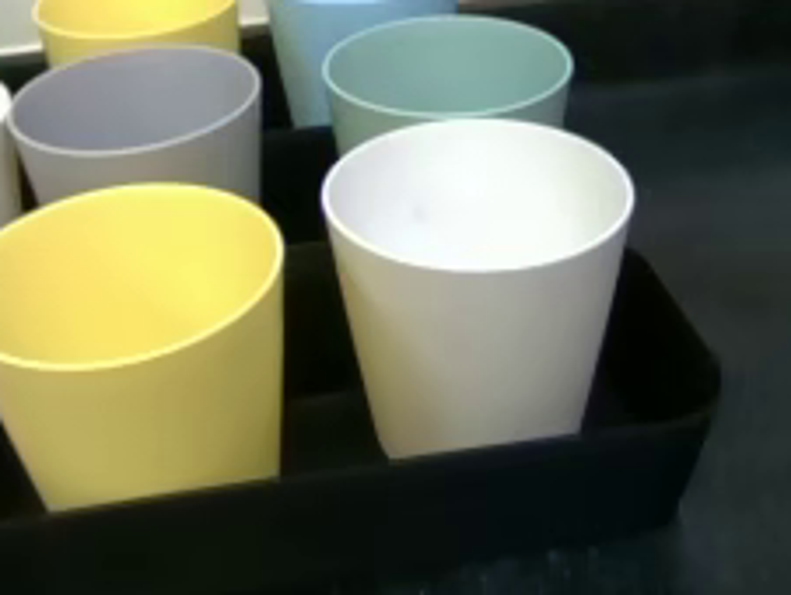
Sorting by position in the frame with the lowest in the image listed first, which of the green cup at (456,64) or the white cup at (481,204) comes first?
The white cup
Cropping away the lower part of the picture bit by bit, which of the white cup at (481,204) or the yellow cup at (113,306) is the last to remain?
The white cup
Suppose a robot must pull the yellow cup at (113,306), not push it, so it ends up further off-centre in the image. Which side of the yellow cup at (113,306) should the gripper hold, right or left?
Left
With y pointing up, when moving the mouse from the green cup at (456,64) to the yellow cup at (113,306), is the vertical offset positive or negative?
Negative
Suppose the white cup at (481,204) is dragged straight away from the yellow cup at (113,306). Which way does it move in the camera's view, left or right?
Right
